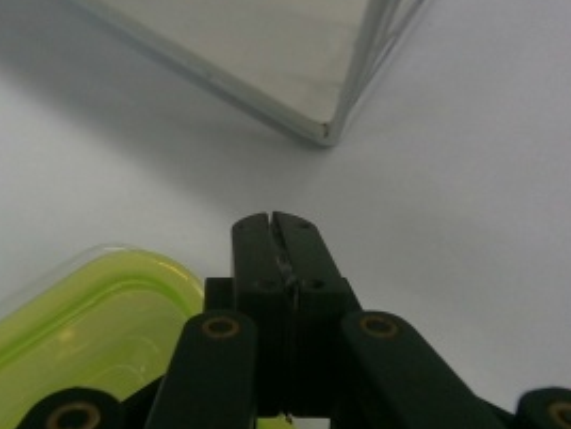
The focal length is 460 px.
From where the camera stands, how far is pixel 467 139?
18.1 centimetres

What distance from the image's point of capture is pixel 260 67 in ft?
0.555

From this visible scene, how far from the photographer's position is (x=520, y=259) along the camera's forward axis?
6.78 inches

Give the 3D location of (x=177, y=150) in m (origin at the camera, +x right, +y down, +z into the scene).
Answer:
(-0.042, -0.025, 0.177)

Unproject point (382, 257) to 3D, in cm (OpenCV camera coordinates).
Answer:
(3.4, 1.5, 17.0)

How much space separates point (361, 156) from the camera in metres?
0.178

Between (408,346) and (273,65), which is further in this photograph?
(273,65)

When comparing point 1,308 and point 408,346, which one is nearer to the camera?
point 408,346

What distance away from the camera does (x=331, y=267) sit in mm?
90

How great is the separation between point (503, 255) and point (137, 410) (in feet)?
0.486

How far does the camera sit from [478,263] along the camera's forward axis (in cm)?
17.1

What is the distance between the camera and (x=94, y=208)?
17.1cm

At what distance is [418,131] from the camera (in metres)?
0.181

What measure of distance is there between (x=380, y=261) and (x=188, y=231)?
2.77 inches

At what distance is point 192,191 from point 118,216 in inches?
1.19

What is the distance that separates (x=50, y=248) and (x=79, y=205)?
0.020 m

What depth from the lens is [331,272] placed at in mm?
88

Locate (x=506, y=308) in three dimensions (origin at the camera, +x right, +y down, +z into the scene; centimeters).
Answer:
(7.5, 3.3, 16.8)

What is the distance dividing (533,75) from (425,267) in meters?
0.086

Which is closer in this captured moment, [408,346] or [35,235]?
[408,346]

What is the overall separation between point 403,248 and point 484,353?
0.044 metres
